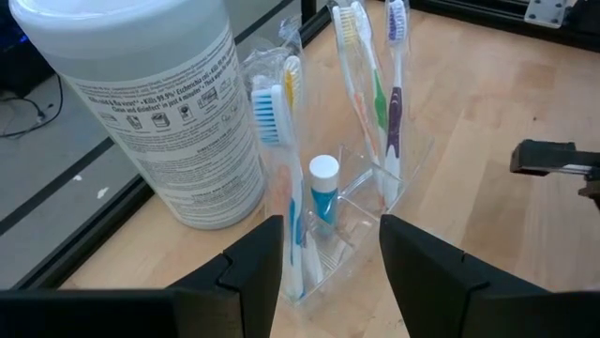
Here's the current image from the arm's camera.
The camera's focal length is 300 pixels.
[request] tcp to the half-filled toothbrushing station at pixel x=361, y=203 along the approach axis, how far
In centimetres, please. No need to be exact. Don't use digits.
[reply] eighteen centimetres
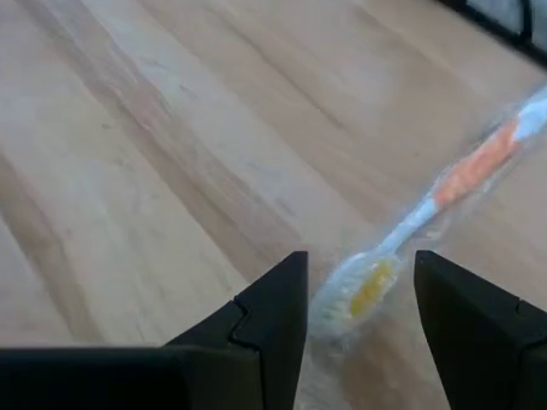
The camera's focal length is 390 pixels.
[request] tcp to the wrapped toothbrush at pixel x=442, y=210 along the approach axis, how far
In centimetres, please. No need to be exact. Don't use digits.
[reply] four centimetres
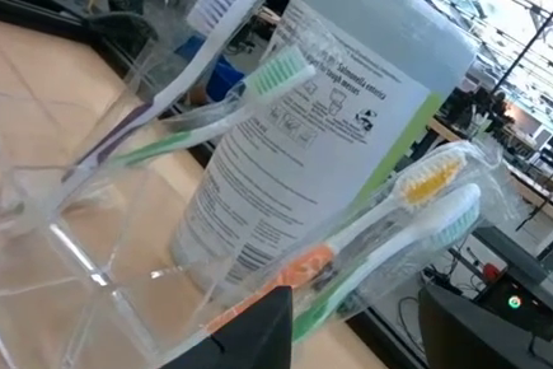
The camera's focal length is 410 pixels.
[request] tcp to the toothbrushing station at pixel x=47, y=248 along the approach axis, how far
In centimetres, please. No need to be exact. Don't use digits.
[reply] twelve centimetres
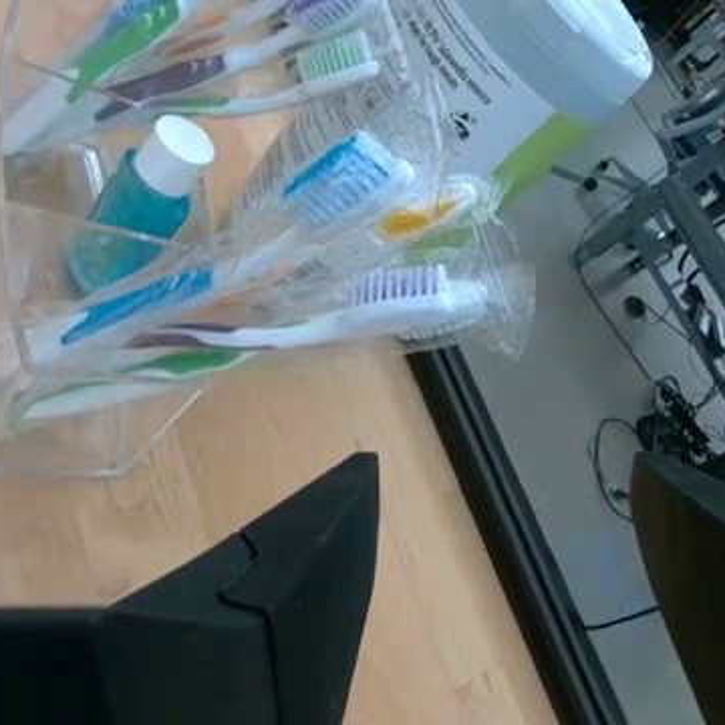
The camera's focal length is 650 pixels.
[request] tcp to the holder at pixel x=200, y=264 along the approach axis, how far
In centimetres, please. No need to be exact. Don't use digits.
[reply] seven centimetres
